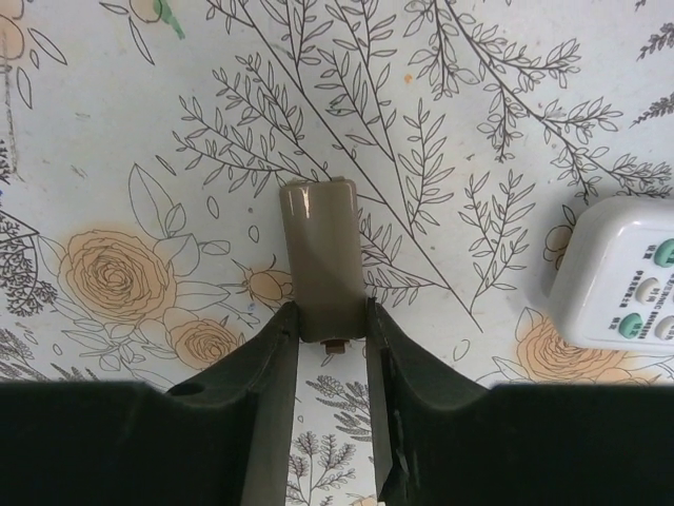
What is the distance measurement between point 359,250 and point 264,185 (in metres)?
0.037

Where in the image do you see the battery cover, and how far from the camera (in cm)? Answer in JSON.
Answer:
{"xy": [319, 245], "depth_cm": 13.2}

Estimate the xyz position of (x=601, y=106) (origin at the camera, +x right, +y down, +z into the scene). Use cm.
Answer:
(7.5, -4.3, 11.7)

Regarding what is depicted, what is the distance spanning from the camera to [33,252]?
14.2 cm

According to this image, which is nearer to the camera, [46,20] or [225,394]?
[225,394]

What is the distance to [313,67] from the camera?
11.3 centimetres

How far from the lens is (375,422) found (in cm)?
10.7

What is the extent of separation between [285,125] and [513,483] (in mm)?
109

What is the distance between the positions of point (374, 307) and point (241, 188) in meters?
0.057

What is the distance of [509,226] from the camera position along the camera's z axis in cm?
13.5

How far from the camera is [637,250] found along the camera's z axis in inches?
4.51

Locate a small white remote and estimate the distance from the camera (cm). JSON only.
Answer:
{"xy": [621, 279], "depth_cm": 11.9}

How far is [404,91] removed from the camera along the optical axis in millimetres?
116

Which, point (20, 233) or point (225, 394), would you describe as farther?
point (20, 233)

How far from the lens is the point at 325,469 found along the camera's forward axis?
19.5 centimetres

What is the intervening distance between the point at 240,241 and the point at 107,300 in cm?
5.8

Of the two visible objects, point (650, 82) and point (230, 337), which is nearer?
point (650, 82)

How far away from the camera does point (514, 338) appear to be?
0.514ft

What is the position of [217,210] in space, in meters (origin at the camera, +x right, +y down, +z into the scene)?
(-0.039, -0.015, 0.134)
